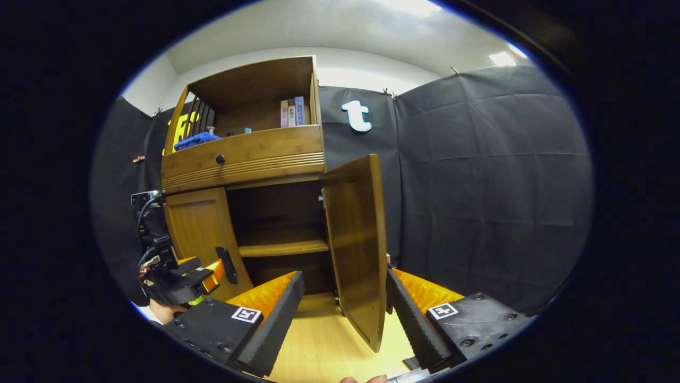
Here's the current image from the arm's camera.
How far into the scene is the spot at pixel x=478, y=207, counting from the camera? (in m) 0.714 m
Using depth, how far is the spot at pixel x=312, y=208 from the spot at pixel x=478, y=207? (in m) 0.920 m
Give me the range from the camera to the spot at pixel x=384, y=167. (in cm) 120.0 cm
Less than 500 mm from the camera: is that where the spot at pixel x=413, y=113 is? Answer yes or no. No
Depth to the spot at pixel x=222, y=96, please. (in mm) 573 mm
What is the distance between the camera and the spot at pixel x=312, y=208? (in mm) 864 mm
